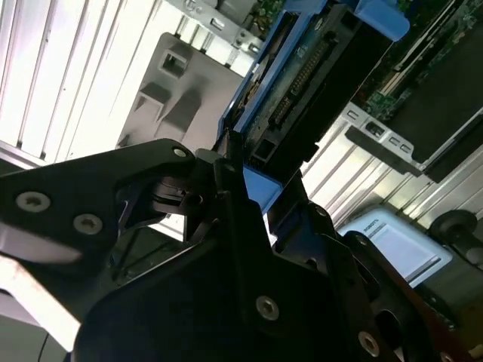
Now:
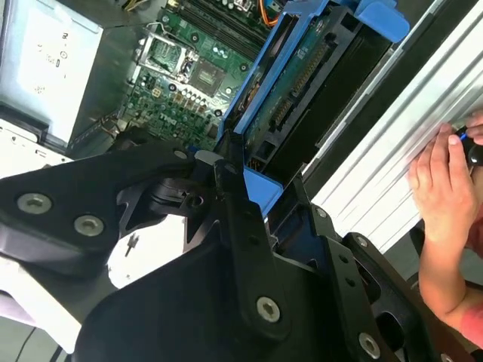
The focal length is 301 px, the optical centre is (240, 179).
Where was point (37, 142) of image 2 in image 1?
[215, 8]
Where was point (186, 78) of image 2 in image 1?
out of view
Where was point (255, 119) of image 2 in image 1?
moved
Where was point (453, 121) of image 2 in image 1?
out of view
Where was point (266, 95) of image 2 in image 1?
moved
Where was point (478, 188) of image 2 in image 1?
out of view
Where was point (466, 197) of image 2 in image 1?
out of view
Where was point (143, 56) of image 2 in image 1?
out of view
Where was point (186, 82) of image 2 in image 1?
out of view
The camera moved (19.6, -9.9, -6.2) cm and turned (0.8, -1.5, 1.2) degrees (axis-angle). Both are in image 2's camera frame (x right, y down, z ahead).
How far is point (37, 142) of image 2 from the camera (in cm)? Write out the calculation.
In image 1: (215, 8)
Lens distortion: small
Without the rotation = (215, 8) rotated by (-0.8, 1.5, -1.2) degrees = (220, 14)
Disparity in x = 220 - 37 = 183 px
Pixels from centre = 220 - 240 = -20 px
Depth = (focal length * move right - pixels from centre * move ahead) / disparity = (301 * 19.6 - (-20) * (-6.2)) / 183 = (5899.6 - 124) / 183 = 5775.6 / 183 = 31.6 cm
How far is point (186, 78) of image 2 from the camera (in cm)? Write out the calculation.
In image 1: out of view, so can't triangulate
Estimated depth ≈ 42.0 cm
